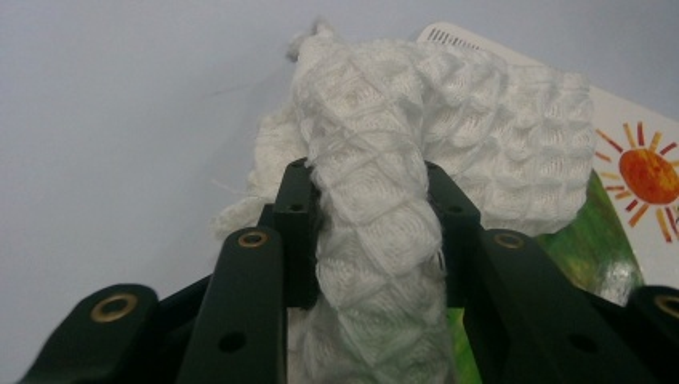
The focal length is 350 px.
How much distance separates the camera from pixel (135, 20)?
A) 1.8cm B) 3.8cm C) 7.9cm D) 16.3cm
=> D) 16.3cm
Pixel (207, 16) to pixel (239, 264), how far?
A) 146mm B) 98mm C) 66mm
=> A) 146mm
